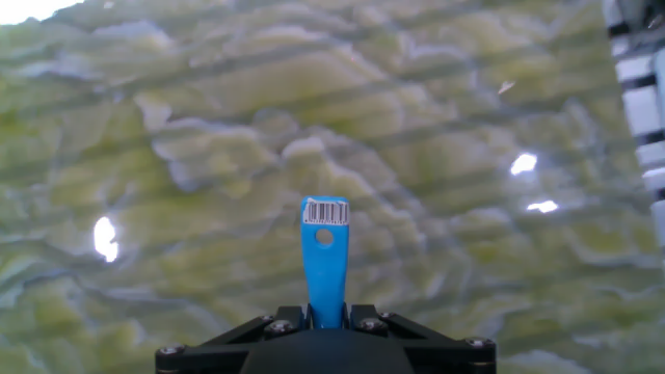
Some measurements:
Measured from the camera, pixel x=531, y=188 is 330mm away.
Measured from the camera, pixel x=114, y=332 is 343mm away.
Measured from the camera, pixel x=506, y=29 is 332mm away.
